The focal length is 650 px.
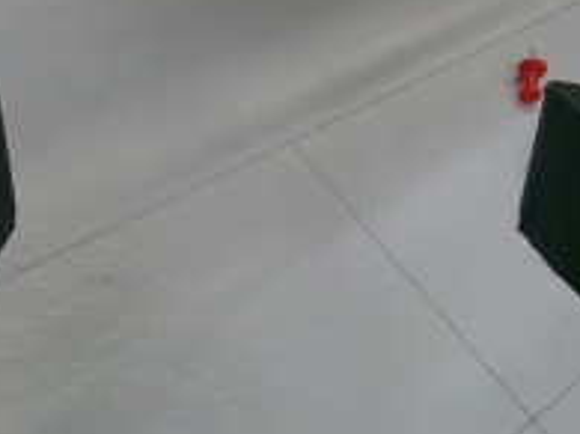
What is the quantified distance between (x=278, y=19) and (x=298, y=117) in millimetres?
43

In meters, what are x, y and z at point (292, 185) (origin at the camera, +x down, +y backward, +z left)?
(-0.009, -0.173, 0.000)

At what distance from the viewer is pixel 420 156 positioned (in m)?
0.19

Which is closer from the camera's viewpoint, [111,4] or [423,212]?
[423,212]

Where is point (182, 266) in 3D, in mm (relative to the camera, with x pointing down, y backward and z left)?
(12, -154, 26)

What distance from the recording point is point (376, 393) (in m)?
0.15

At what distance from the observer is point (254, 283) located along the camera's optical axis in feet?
0.51

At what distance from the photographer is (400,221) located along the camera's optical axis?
17.4 centimetres

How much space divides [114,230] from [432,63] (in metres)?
0.12

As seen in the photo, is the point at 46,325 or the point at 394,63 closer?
the point at 46,325

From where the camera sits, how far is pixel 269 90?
191 millimetres

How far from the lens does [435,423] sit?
0.15 metres

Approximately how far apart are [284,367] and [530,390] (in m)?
0.06

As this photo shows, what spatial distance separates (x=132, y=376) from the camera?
0.452 feet

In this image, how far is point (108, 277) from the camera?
14.9 centimetres

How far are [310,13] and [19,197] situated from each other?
0.11 m

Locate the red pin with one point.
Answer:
(530,75)
